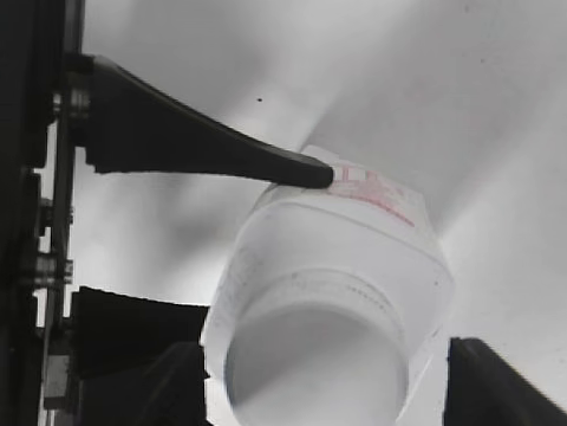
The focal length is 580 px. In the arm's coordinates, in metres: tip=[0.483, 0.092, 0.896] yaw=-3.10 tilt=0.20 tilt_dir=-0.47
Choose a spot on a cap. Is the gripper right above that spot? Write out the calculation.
Cap: at (312, 379)
Where the gripper would land: (326, 384)
Error right in the picture ≈ -0.002 m
Error up in the picture ≈ 0.003 m
Picture right, in the arm's axes = (cos(yaw), sin(yaw)) = (cos(-3.10), sin(-3.10)) = (-0.999, -0.042)
Picture up, in the arm's axes = (-sin(yaw), cos(yaw)) = (0.042, -0.999)
Move = error right × picture right + error up × picture up = -0.002 × (-0.999, -0.042) + 0.003 × (0.042, -0.999) = (0.002, -0.003) m
Goal = tip + move = (0.483, 0.092) + (0.002, -0.003) = (0.485, 0.089) m
Distance to move = √(0.002² + (-0.003)²) = 0.004 m
Lined up (within 0.02 m)? 0.004 < 0.02, so yes
